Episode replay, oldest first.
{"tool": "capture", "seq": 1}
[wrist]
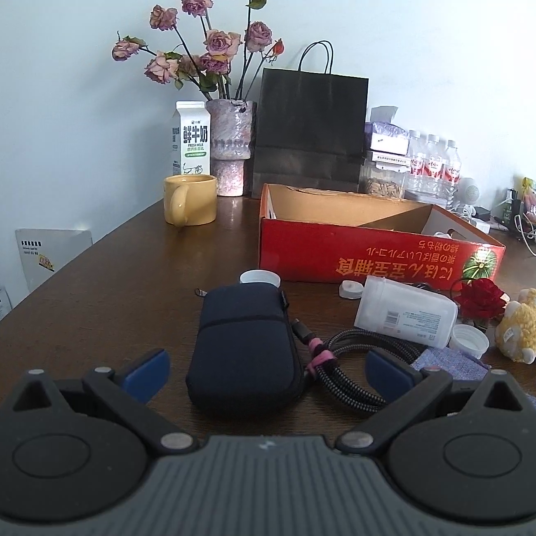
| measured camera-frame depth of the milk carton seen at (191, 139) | 62.0 cm |
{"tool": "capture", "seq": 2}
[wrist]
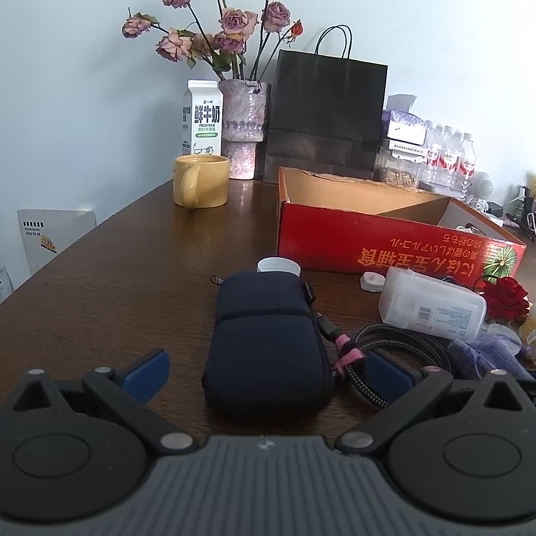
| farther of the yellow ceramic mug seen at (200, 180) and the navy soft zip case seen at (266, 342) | the yellow ceramic mug |
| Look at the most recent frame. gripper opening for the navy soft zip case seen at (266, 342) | 7.0 cm |
